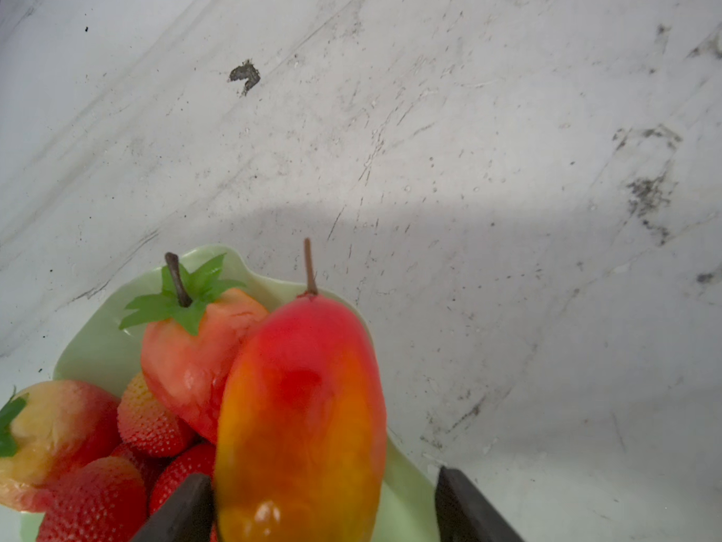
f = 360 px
Prompt: Exercise: find the lateral displacement from the fingertips to the shallow mint-green scalloped fruit bowl @ (94, 342).
Response: Left by 12.5 cm

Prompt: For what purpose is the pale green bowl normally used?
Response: Holding or serving food

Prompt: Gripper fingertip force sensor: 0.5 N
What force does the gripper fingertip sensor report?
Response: The gripper fingertip sensor reports a force of 0.5 N.

Prompt: Tell me how much farther the gripper must advance to line up with the shallow mint-green scalloped fruit bowl @ (94, 342).
Response: 10.5 cm

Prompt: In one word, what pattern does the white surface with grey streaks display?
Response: Marbled

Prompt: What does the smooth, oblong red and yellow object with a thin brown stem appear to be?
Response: It appears to be a mango.

